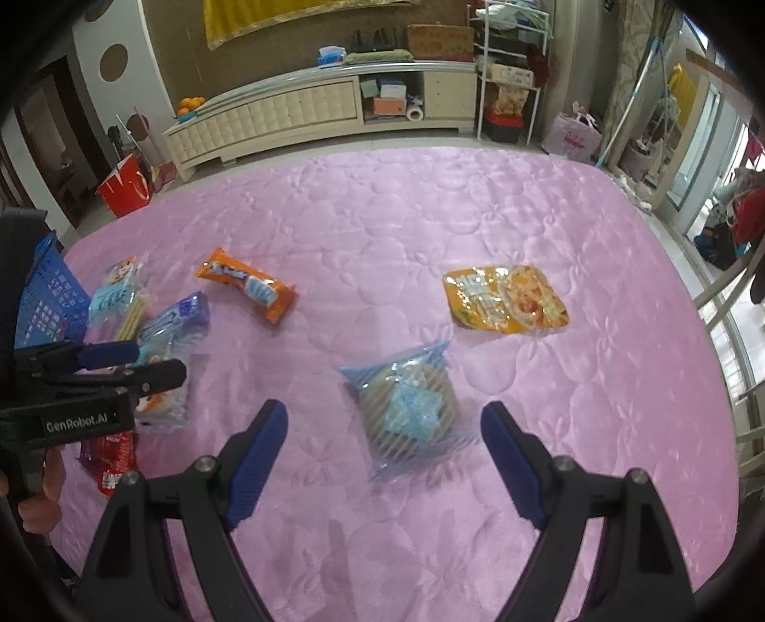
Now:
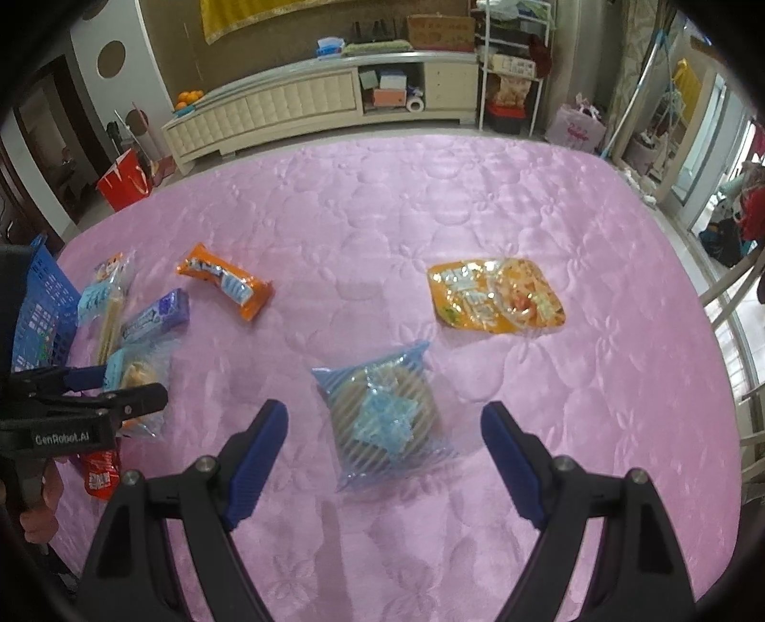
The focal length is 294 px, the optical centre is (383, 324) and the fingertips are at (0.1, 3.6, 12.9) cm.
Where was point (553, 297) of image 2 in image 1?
[557, 300]
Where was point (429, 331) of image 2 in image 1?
[446, 332]
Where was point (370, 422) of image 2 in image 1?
[400, 414]
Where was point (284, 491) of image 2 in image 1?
[314, 483]
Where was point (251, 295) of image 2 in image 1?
[276, 298]
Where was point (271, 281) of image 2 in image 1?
[294, 285]
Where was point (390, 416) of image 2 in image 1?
[418, 407]
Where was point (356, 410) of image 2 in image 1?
[387, 403]
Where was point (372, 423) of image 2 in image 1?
[402, 414]
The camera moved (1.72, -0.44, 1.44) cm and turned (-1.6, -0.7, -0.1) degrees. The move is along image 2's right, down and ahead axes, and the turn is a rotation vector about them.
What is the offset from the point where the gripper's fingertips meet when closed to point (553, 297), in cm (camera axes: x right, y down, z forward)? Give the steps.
Match in image 1: (557, 300)
Lens distortion: too large to triangulate
Depth by eye ≈ 18.4 cm
Right of the camera ≈ 12.1 cm
Down from the camera ≈ -2.0 cm
From the fingertips = (right, down, depth) - fingertips = (12.1, -2.0, 18.4) - (0.1, 3.6, 12.9) = (12.0, -5.6, 5.5) cm
Is that point where the fingertips would close? no
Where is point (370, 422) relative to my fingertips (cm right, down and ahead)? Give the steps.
Match in image 1: (400, 414)
Lens distortion: small
Corrected for the turn = (400, 414) rotated by (1.6, 0.7, 0.1) degrees = (403, 405)
Disparity in x = 403 - 370 = 33 px
Pixels from centre = 403 - 383 = 20 px
Depth = (focal length × move right - pixels from centre × move ahead) / disparity = (294 × 1.72 - 20 × 1.44) / 33 = (505.68 - 28.8) / 33 = 476.88 / 33 = 14.5 cm
Right of the camera ≈ -0.7 cm
Down from the camera ≈ 5.0 cm
From the fingertips = (right, down, depth) - fingertips = (-0.7, 5.0, 14.5) - (0.1, 3.6, 12.9) = (-0.8, 1.4, 1.6) cm
Is that point where the fingertips would close? maybe
